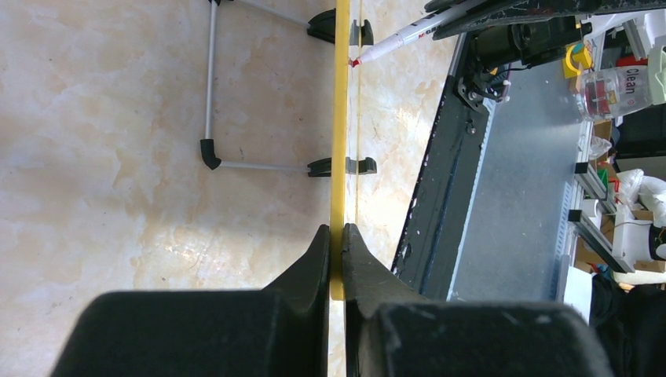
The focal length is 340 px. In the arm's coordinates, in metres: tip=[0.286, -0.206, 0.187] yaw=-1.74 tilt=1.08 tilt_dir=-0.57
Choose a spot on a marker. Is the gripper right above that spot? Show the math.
Marker: pixel (419, 29)
Spot straight below the gripper: (220, 223)
Gap right in the image: about 0.064 m
Gap up in the image: about 0.117 m
Image right, in the arm's axes = (cos(yaw), sin(yaw)) = (cos(-1.74), sin(-1.74)) = (-0.168, -0.986)
Image up, in the arm's axes = (-sin(yaw), cos(yaw)) = (0.986, -0.168)
Move = gap right * image right + gap up * image up = 0.064 * (-0.168, -0.986) + 0.117 * (0.986, -0.168) = (0.105, -0.083) m
Target = tip + move = (0.286, -0.206) + (0.105, -0.083) = (0.391, -0.289) m
Distance to move = sqrt(0.105^2 + (-0.083)^2) = 0.134 m
Lined up (within 0.02 m)? 0.134 >= 0.02, so no
